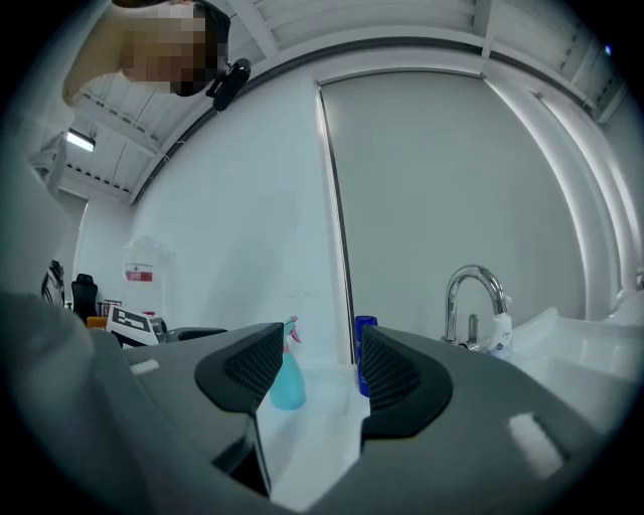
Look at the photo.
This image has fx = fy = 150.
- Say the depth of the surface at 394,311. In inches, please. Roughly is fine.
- approximately 18 in
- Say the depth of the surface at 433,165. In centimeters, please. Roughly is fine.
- approximately 47 cm
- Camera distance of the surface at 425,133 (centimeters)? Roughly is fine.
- approximately 50 cm
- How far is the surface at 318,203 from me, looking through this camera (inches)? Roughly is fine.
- approximately 17 in
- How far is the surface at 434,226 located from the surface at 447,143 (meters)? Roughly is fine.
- approximately 0.42 m
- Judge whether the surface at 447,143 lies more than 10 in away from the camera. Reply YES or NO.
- YES
